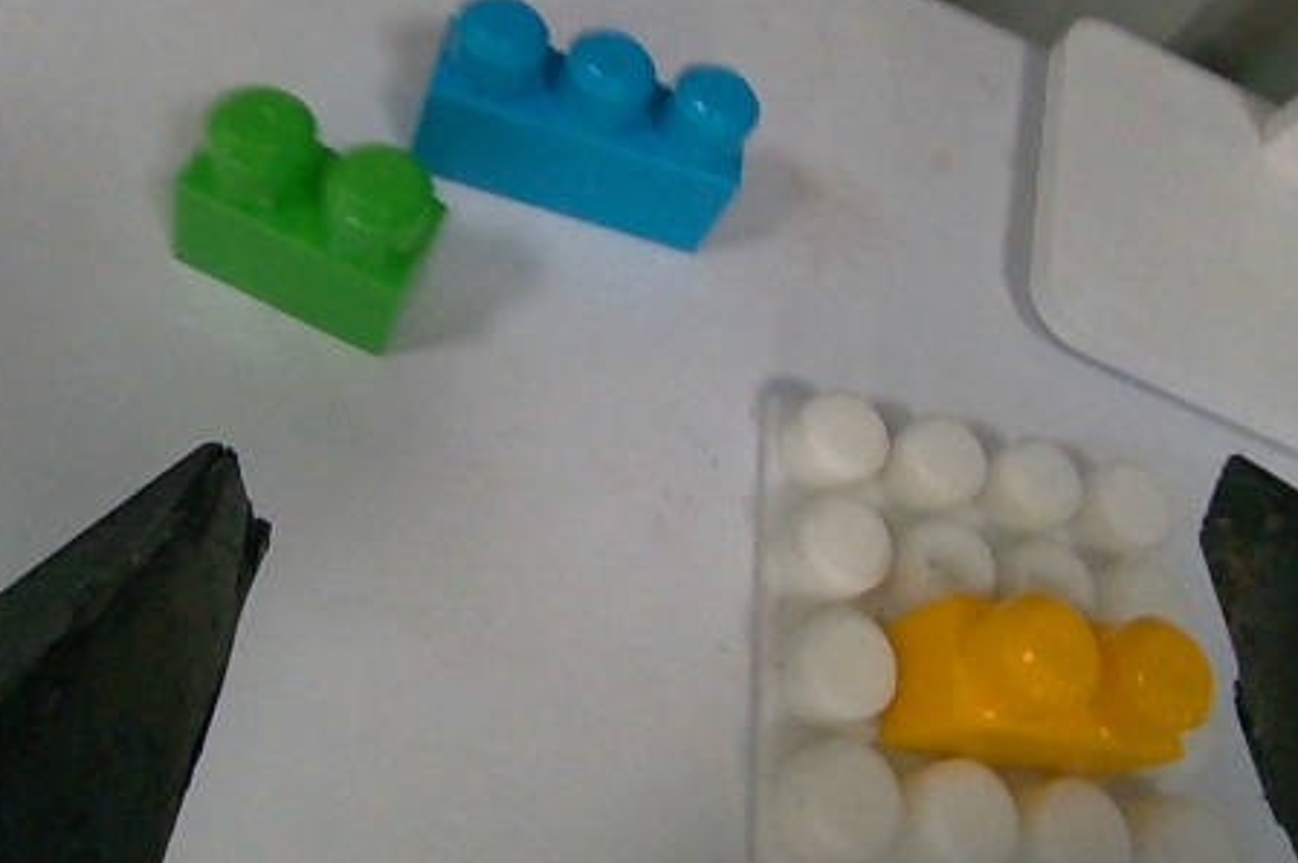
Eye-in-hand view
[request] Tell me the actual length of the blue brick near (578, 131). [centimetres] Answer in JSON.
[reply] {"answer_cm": 9}
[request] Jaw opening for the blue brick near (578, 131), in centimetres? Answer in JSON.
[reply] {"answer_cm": 6}
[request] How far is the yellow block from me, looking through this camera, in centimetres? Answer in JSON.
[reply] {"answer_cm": 26}
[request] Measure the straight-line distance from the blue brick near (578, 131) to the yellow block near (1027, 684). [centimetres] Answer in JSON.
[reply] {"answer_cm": 18}
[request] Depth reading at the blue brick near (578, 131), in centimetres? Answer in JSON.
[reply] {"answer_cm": 33}
